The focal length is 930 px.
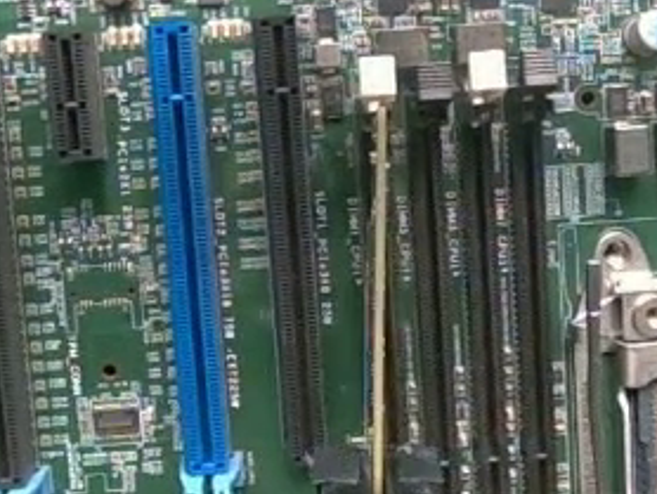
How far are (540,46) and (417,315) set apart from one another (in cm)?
6.1

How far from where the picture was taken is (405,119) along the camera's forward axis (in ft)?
0.616

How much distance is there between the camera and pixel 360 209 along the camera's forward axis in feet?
0.632

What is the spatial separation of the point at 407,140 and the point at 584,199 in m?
0.039

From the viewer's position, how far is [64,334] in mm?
194

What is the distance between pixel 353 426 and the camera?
199 mm

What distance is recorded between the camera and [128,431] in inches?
7.76

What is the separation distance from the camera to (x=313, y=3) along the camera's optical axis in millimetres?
186

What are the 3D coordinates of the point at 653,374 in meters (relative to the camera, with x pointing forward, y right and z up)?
(0.195, 0.067, -0.026)

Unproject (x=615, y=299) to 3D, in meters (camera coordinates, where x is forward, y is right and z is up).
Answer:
(0.197, 0.060, -0.011)

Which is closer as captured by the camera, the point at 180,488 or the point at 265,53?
the point at 265,53

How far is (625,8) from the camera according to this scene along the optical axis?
0.622 feet

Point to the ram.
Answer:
[379,367]

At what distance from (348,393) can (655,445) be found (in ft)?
0.216

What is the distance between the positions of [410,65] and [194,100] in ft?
0.140

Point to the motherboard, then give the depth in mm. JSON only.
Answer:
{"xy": [114, 393], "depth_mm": 196}

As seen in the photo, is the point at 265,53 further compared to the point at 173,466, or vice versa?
the point at 173,466

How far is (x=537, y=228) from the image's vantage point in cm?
19.2
